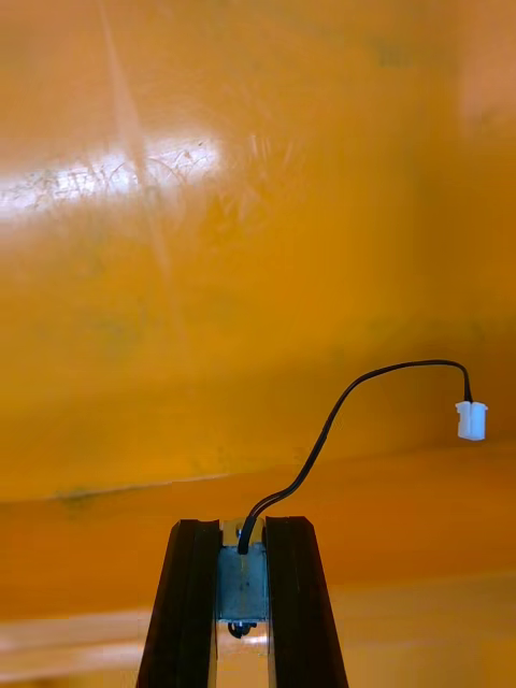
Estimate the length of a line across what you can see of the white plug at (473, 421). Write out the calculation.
Real size: about 1.3 cm
Edge pixels: (458, 421), (486, 421)
Apparent size = 486 - 458 = 28 px
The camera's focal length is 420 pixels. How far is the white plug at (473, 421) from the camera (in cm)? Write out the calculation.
Depth = focal length * real size / apparent size = 420 * 1.3 / 28 = 19.5 cm
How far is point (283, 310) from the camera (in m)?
0.182
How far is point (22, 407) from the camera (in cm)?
20.2
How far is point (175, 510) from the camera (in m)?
0.197
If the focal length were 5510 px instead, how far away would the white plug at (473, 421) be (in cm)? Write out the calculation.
Depth = focal length * real size / apparent size = 5510 * 1.3 / 28 = 255.8 cm
